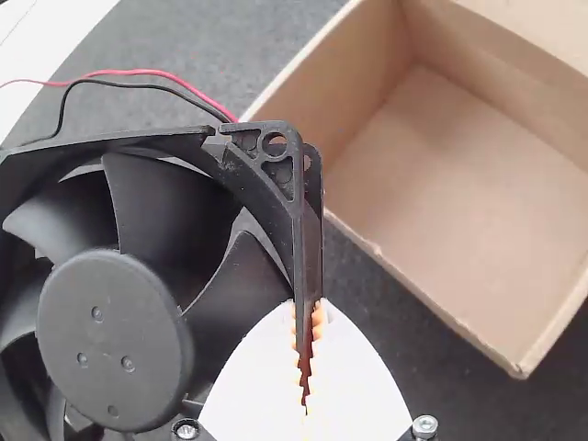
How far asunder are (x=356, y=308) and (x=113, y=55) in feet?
1.156

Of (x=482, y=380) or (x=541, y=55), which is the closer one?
(x=541, y=55)

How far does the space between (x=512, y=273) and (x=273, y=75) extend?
22.2 centimetres

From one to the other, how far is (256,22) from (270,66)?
5.5cm

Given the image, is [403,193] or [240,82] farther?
[240,82]

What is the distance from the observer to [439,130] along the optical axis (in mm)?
301

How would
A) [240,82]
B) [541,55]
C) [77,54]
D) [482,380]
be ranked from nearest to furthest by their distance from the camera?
[541,55] < [482,380] < [240,82] < [77,54]

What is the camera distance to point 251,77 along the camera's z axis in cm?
37.1

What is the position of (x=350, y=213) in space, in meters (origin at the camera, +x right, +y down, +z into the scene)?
(0.030, -0.011, 0.307)

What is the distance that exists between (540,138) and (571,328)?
11.6 cm

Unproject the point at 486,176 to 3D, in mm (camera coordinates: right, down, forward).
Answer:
(110, -32, 282)

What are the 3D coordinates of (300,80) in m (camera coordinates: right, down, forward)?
(0.000, -0.077, 0.249)

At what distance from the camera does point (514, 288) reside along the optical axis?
0.257 meters

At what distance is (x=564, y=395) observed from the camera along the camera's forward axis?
0.231 m

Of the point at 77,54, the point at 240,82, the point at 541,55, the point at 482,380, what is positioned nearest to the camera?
the point at 541,55

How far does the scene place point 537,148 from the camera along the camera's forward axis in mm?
273

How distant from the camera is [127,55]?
44.1cm

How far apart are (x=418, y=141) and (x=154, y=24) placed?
296 millimetres

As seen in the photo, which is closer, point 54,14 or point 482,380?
point 482,380

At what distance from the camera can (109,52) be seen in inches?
17.94

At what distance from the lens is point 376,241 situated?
295mm

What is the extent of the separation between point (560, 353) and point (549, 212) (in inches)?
3.22

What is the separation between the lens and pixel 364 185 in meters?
0.309
